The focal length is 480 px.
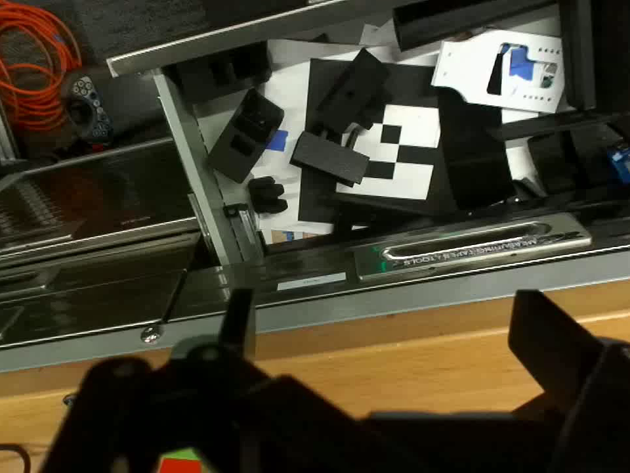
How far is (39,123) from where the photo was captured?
4.021 feet

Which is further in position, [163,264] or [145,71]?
[163,264]

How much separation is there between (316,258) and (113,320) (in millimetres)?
212

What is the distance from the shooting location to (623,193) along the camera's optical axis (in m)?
0.510

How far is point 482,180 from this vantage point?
548 millimetres

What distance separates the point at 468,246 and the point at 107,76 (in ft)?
3.261

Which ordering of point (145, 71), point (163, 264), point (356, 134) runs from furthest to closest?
1. point (163, 264)
2. point (356, 134)
3. point (145, 71)

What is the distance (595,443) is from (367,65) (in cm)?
42.5

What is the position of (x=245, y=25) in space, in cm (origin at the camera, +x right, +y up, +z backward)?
(-6.0, 18.1, -41.2)

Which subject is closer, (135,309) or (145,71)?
(145,71)

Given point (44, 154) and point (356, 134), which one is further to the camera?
point (44, 154)

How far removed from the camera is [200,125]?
0.529 m

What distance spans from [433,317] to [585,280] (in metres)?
0.121

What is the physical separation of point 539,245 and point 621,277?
0.067 meters

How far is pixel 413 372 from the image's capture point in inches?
14.81

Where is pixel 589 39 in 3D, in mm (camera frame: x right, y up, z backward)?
(242, 174, -438)

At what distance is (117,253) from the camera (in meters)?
0.608

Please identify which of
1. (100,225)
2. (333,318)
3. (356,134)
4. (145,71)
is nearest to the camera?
(333,318)

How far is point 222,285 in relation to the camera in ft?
1.610

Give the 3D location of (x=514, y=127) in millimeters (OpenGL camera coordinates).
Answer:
(204, 111, -503)

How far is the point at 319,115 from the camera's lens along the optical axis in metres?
0.482

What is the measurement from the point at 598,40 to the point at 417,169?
19.9cm

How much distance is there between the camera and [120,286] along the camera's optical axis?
0.530m
